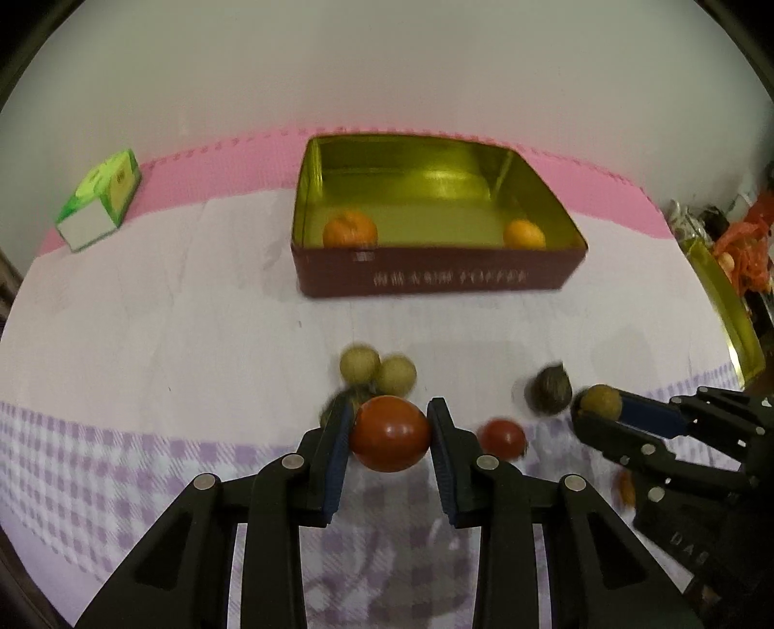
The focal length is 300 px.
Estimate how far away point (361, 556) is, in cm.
13.1
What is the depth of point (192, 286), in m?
0.207
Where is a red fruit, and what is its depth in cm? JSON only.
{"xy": [501, 438], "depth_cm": 15.2}
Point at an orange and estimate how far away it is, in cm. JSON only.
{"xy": [522, 234], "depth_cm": 22.8}
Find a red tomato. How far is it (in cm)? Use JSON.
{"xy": [391, 433], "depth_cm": 10.2}
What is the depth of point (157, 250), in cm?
22.4
